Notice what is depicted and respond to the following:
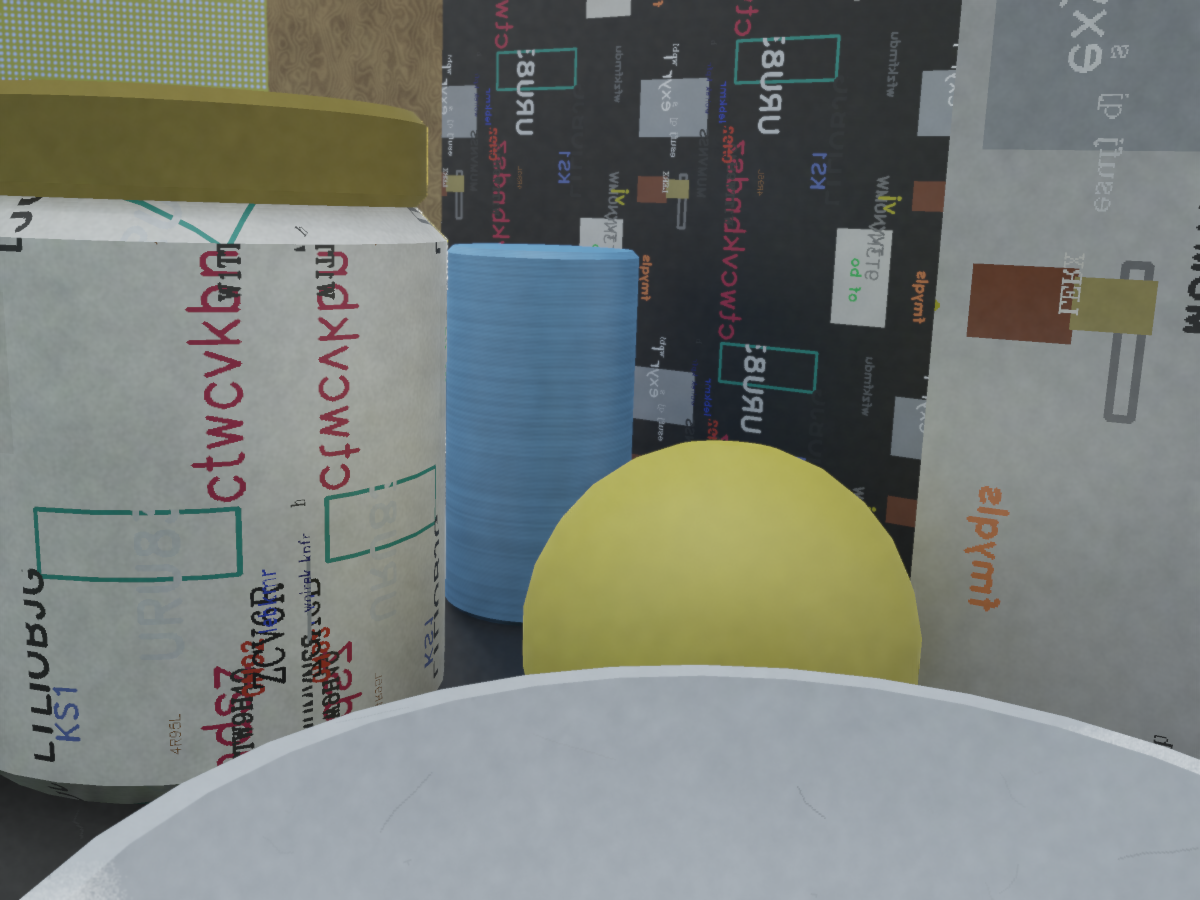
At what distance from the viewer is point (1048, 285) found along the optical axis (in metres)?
0.16

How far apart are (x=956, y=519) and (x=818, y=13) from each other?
142 mm

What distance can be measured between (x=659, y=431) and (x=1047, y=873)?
195 mm

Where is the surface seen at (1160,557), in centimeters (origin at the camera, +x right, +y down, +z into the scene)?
(7.4, 1.4, 15.8)

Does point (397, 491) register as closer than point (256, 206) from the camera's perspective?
No

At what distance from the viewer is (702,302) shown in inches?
11.41

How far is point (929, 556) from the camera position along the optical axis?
0.563ft

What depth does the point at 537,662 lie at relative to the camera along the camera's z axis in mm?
159

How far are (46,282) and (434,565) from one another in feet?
0.24

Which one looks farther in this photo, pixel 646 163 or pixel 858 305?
pixel 646 163

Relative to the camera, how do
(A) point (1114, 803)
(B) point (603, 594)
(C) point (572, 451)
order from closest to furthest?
(A) point (1114, 803)
(B) point (603, 594)
(C) point (572, 451)

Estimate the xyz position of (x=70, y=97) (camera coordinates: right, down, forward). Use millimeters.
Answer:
(-67, -45, 152)

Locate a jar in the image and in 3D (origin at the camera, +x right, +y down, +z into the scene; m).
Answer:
[212,426], at (-0.052, -0.003, 0.160)

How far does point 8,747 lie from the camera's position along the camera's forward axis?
0.555 feet

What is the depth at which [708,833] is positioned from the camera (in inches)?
4.88

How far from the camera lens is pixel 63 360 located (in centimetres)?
15.5

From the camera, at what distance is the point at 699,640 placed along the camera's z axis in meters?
0.14
